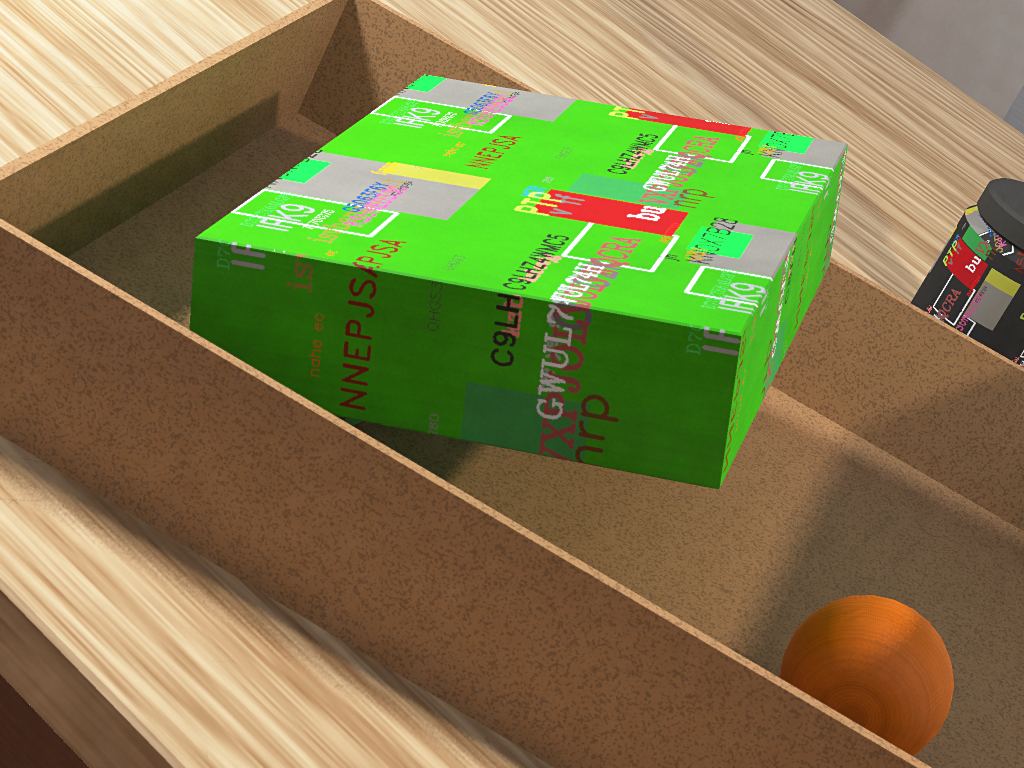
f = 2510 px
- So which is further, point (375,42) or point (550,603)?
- point (375,42)
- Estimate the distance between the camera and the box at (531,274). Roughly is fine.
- 36 in
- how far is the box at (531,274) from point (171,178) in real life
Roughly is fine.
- 11 in
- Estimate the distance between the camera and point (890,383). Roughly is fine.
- 48 in
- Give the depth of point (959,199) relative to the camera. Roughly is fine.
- 64 in
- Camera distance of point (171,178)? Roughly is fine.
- 44 in
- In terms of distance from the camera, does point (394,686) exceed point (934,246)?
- nope
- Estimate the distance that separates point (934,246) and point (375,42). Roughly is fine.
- 17 in
